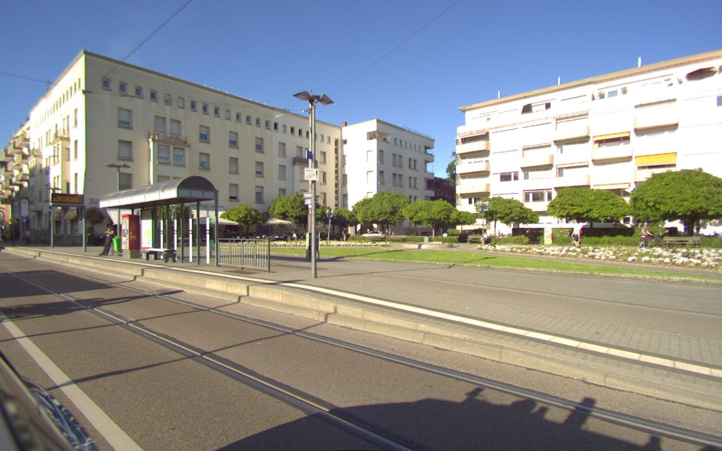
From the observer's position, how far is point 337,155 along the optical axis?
2496 inches

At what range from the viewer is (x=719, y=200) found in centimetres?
2344

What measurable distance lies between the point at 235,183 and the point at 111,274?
36999 mm

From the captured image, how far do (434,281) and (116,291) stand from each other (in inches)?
327

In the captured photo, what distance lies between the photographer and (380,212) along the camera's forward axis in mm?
41793

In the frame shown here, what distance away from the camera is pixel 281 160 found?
5420cm

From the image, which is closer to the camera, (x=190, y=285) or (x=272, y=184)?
(x=190, y=285)

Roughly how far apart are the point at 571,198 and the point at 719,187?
27.2 feet

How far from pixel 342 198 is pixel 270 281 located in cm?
5494

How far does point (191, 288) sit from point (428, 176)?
6542 cm

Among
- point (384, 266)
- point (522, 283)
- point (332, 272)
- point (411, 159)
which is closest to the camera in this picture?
point (522, 283)

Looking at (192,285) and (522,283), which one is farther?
(522,283)

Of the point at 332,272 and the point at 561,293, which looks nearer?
the point at 561,293

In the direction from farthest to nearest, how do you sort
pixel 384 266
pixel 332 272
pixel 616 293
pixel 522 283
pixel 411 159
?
1. pixel 411 159
2. pixel 384 266
3. pixel 332 272
4. pixel 522 283
5. pixel 616 293

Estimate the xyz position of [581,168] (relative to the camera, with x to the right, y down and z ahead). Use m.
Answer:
(26.82, -6.49, 44.52)

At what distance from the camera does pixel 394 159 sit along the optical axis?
63380 millimetres

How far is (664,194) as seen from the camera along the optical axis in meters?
25.3

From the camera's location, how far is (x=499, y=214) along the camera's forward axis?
3411 cm

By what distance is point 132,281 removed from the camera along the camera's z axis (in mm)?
11524

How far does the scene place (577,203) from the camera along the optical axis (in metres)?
28.8

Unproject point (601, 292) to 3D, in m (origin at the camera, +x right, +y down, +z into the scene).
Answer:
(5.64, 1.53, 8.60)

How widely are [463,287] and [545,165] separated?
4332cm

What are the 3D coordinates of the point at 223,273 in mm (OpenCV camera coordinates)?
(-3873, 1388, 11003)
